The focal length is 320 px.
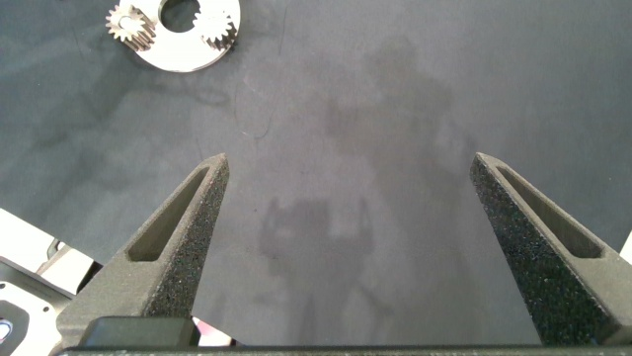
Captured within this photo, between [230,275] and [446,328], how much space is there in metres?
0.264

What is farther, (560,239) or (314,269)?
(314,269)

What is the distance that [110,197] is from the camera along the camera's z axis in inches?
14.64

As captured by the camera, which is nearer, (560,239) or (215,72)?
(560,239)

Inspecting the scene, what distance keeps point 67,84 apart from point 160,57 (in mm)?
116

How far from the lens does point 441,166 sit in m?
0.386

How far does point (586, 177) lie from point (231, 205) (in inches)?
17.04

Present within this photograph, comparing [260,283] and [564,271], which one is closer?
[564,271]

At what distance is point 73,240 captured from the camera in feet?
1.211

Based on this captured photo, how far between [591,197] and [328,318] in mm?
353

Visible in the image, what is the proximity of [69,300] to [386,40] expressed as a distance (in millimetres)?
517

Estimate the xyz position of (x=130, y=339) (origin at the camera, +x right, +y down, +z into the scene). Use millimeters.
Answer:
(-37, 32, 63)

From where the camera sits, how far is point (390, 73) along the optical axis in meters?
0.388

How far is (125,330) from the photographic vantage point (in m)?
0.064

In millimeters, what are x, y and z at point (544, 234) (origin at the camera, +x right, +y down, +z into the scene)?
(59, 15, 83)

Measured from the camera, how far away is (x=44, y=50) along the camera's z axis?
0.376 meters

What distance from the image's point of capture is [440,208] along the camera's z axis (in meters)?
0.385

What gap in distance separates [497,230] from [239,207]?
0.311 meters

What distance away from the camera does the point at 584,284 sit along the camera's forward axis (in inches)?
2.76

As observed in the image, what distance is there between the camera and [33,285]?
15.98 inches

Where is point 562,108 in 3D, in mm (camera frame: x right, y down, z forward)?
(300, -87, 394)
